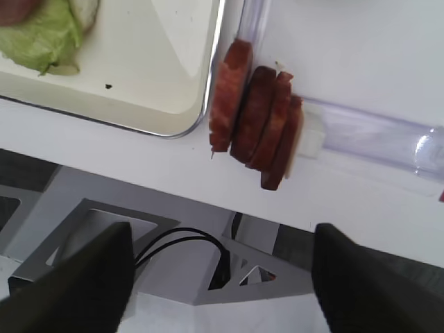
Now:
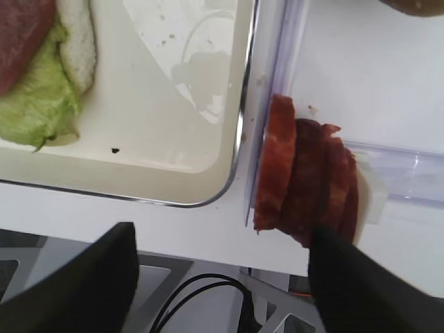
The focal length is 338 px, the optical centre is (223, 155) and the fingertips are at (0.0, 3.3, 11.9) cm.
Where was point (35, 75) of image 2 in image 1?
[46, 10]
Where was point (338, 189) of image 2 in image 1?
[278, 117]
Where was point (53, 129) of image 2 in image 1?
[57, 57]
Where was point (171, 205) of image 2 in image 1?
[153, 135]
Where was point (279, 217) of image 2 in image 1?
[229, 137]
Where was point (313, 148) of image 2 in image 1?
[263, 85]
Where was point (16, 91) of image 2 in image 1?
[29, 21]
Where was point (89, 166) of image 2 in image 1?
[86, 97]
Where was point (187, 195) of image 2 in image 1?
[166, 129]
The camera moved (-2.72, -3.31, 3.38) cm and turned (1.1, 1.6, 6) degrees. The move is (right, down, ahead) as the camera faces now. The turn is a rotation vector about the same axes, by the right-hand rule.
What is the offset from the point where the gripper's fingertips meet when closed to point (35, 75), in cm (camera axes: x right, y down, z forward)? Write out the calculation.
Same point in image 1: (46, 10)
Lens distortion: small
Corrected for the turn = (46, 10) rotated by (-1.1, -1.6, -6) degrees = (21, 35)
Shift in y = 35 − 75 = -40 px
Pixels from centre = 35 − 155 = -120 px
Depth = (focal length × move down − pixels from centre × move ahead) / shift = (338 × (-3.31) − (-120) × 3.38) / (-40) = (-1118.78 − (-405.6)) / (-40) = -713.18 / (-40) = 17.8 cm
Right of the camera = (x − centre x) × depth / focal length = (35 − 223) × 17.8 / 338 = -9.9 cm
Down from the camera = (y − centre y) × depth / focal length = (75 − 155) × 17.8 / 338 = -4.2 cm
From the fingertips = (right, down, depth) − fingertips = (-9.9, -4.2, 17.8) − (0.0, 3.3, 11.9) = (-9.9, -7.5, 5.9) cm
Would closing now pinch that exact spot? no
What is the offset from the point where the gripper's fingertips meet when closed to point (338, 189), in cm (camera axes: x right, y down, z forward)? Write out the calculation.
Same point in image 1: (278, 117)
Lens distortion: small
Corrected for the turn = (278, 117) rotated by (-1.1, -1.6, -6) degrees = (264, 119)
Shift in x = 264 − 338 = -74 px
Pixels from centre = 264 − 223 = 41 px
Depth = (focal length × move right − pixels from centre × move ahead) / shift = (338 × (-2.72) − 41 × 3.38) / (-74) = (-919.36 − 138.58) / (-74) = -1057.94 / (-74) = 14.3 cm
Right of the camera = (x − centre x) × depth / focal length = (338 − 223) × 14.3 / 338 = 4.9 cm
Down from the camera = (y − centre y) × depth / focal length = (189 − 155) × 14.3 / 338 = 1.4 cm
From the fingertips = (right, down, depth) − fingertips = (4.9, 1.4, 14.3) − (0.0, 3.3, 11.9) = (4.9, -1.9, 2.4) cm
Would closing now pinch that exact spot? no
